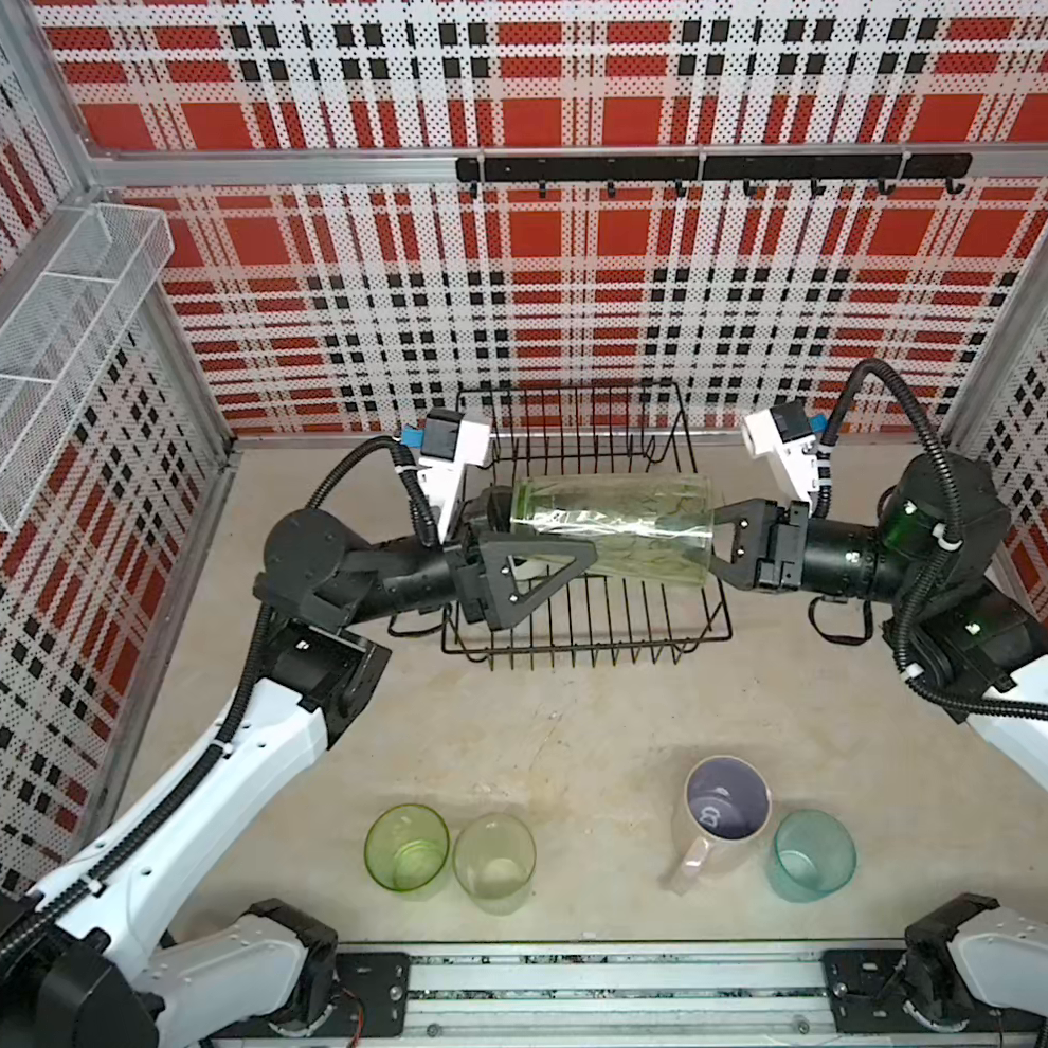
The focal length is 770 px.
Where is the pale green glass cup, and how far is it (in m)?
(494, 843), 0.739 m
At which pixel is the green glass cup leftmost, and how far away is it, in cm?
(408, 847), 83.1 cm
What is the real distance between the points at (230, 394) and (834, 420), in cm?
95.5
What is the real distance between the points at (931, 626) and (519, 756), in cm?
52.6
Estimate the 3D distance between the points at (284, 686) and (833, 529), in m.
0.41
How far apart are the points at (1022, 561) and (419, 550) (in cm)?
94.9
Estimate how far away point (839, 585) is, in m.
0.57
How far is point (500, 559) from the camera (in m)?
0.52
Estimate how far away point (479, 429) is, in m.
0.55
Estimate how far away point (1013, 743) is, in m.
0.49
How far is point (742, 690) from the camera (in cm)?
96.4
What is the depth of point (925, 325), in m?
1.13
